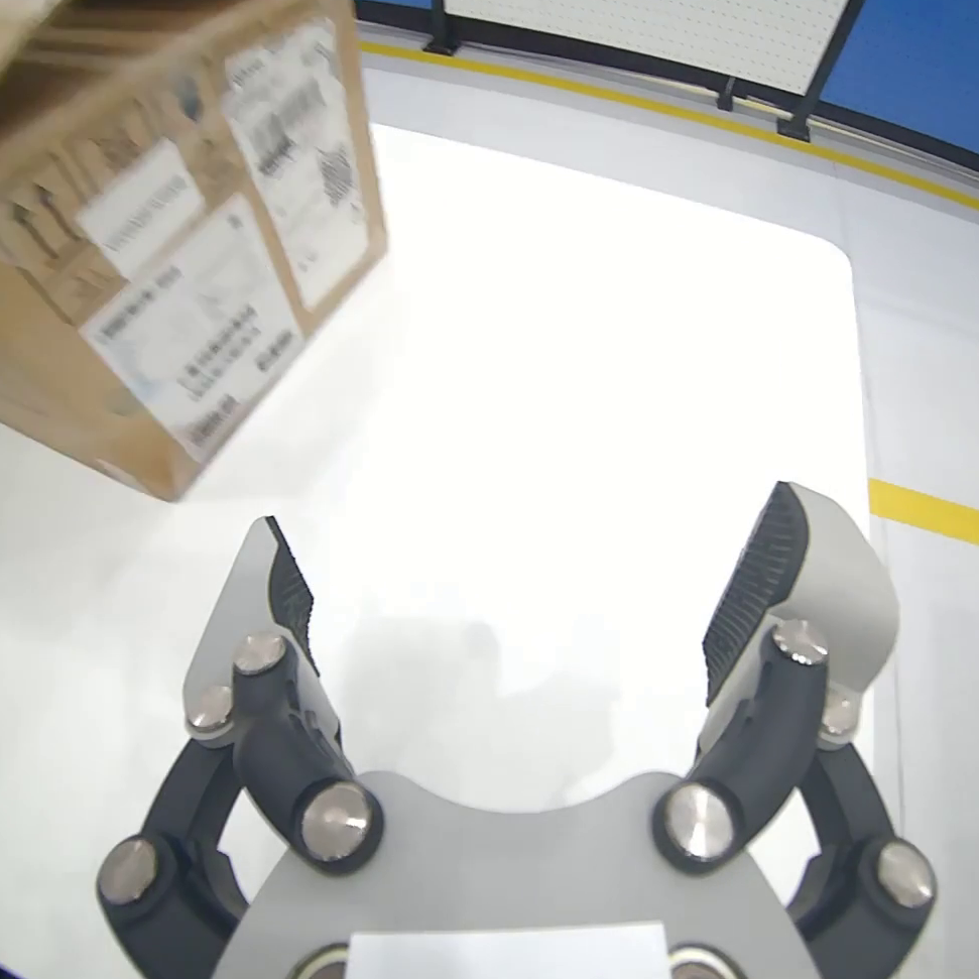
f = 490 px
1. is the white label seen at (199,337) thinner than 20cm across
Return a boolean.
True
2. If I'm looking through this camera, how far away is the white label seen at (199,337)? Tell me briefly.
About 22.7cm.
